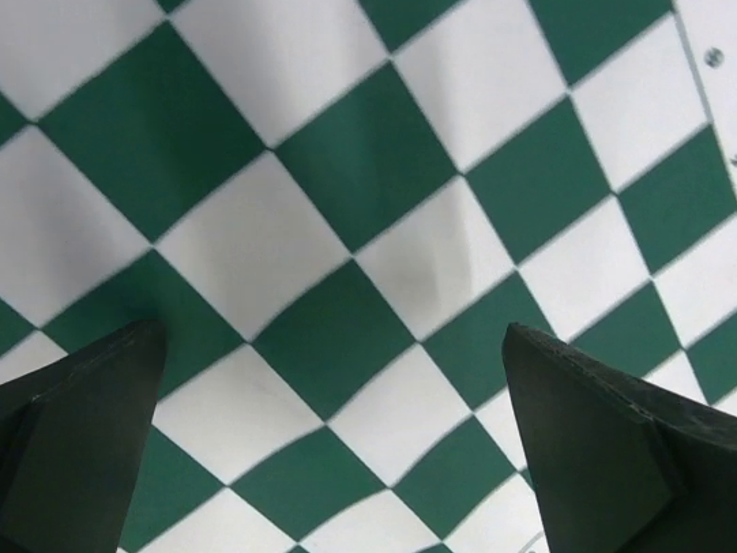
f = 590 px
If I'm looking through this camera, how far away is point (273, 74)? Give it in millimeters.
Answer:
The depth is 137 millimeters.
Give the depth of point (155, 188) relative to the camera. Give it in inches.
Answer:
The depth is 5.5 inches.
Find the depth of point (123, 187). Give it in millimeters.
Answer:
About 137 millimeters from the camera.
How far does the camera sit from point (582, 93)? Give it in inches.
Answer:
The depth is 6.4 inches.
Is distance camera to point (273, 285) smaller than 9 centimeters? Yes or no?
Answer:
No
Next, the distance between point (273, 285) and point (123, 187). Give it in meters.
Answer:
About 0.046 meters, straight-line.
